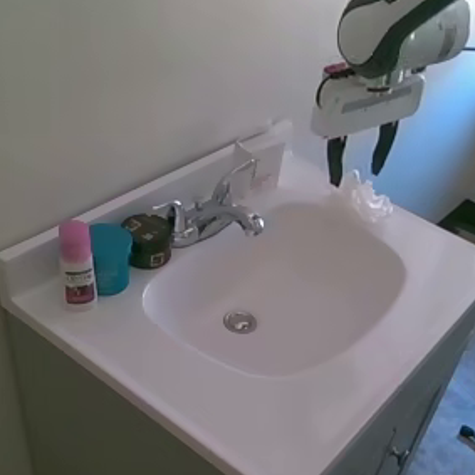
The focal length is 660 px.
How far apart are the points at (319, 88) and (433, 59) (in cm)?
16.4
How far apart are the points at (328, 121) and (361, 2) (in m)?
0.198
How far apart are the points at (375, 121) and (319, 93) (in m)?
0.122
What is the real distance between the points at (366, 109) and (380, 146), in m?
0.101
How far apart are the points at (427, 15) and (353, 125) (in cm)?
27.2
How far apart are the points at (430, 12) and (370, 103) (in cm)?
26.8
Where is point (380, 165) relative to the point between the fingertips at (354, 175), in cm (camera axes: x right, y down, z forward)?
4.2, -1.7, 0.2
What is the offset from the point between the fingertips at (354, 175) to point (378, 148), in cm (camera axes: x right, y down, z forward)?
3.7, -4.2, -1.1
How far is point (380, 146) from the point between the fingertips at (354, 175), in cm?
6.0
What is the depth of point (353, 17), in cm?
79.1
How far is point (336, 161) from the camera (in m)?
1.033
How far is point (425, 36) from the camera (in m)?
0.805
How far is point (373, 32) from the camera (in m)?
0.776
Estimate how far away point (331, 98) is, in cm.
93.6
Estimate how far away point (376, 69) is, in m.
0.805
